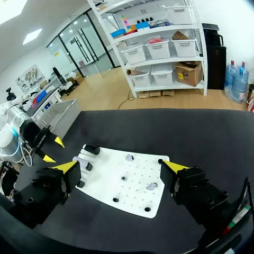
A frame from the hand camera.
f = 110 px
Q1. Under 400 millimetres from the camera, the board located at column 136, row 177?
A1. Yes.

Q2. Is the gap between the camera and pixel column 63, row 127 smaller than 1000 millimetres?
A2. Yes.

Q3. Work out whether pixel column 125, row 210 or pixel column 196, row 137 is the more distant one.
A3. Pixel column 196, row 137.

